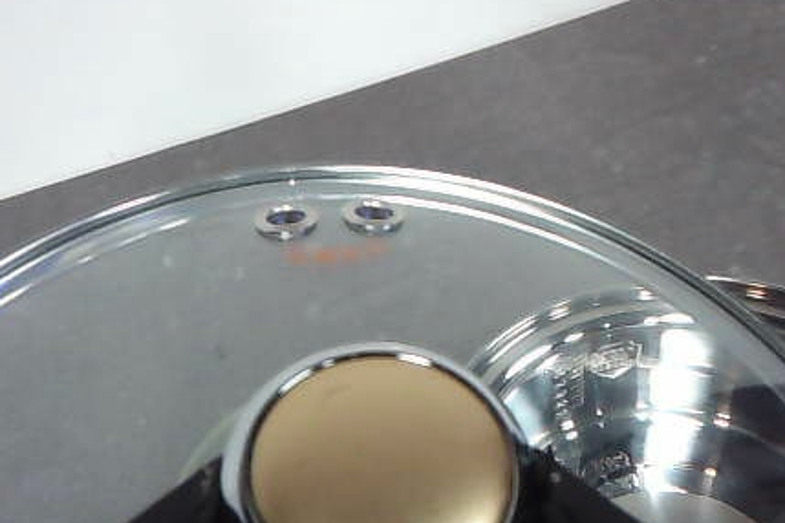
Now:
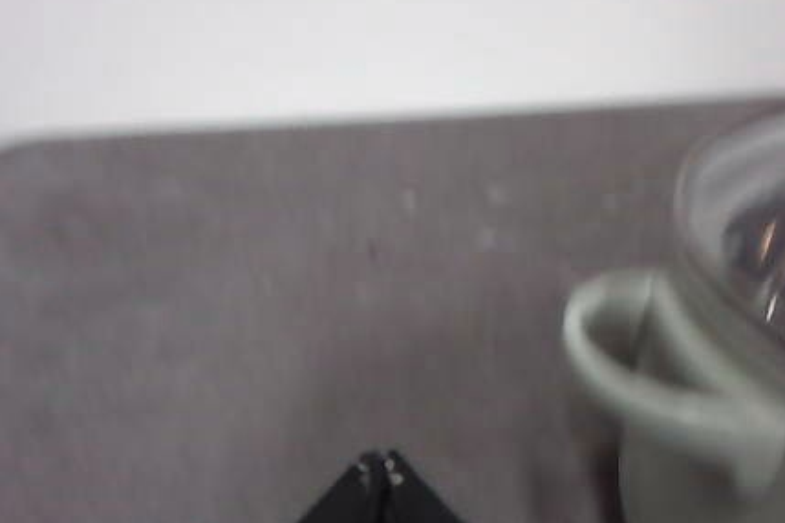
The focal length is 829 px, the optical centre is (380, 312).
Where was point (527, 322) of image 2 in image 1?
hidden
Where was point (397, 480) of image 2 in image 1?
on the gripper
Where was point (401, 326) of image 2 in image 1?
hidden
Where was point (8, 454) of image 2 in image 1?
out of view
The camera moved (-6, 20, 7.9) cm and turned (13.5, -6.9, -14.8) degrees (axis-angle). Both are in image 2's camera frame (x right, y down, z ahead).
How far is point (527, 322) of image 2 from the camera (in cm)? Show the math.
Same point in image 1: hidden, so can't triangulate
Depth by eye ~ 46.3 cm
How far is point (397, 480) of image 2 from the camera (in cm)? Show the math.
Same point in image 1: it moves with the camera, so can't triangulate
Depth by eye ~ 12.0 cm
